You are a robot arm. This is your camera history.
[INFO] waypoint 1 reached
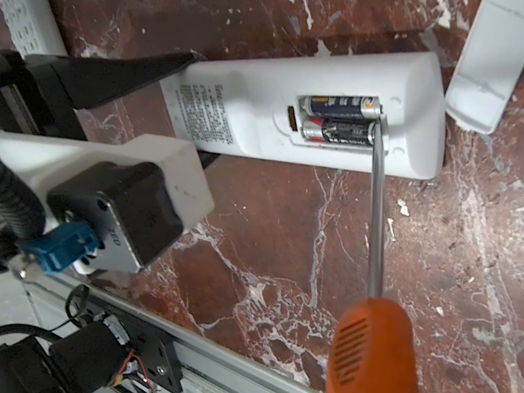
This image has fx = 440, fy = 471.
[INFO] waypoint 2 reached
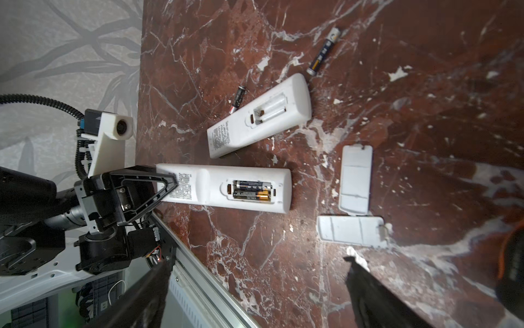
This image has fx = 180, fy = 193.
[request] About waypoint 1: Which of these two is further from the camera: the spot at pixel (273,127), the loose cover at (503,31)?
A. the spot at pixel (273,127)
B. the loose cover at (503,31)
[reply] A. the spot at pixel (273,127)
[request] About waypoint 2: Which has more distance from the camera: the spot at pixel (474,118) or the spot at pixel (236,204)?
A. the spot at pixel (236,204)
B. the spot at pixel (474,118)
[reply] A. the spot at pixel (236,204)
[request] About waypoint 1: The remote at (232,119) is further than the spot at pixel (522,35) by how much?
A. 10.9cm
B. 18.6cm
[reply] A. 10.9cm
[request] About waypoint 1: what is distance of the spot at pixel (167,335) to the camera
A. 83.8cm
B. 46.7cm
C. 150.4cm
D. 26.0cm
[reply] B. 46.7cm
